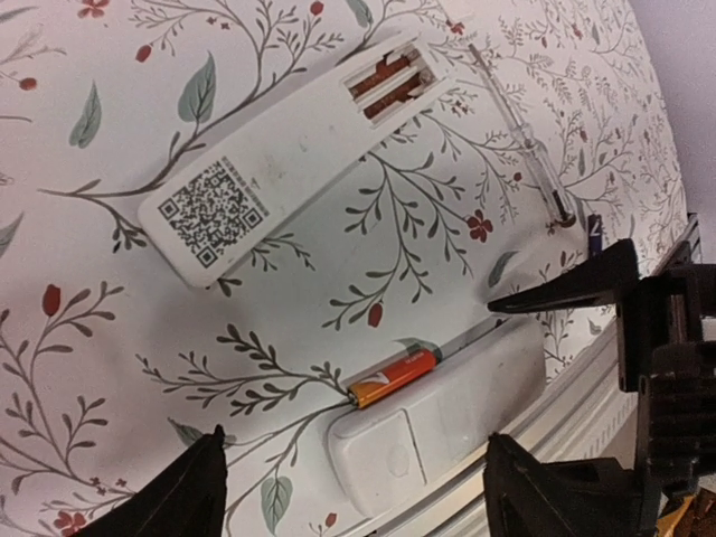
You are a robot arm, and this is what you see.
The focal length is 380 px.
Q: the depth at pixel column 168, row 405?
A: Maybe 12.6 centimeters.
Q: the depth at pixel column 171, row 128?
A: Maybe 12.7 centimeters.
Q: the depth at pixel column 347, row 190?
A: Maybe 16.1 centimeters.
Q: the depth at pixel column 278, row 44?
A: Maybe 14.5 centimeters.
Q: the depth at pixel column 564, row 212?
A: Maybe 21.9 centimeters.
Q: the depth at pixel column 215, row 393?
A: Maybe 13.5 centimeters.
